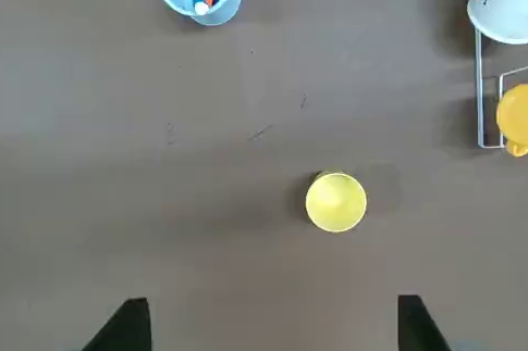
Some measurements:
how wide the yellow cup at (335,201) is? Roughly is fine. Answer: 8 cm
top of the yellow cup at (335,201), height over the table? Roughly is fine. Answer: 8 cm
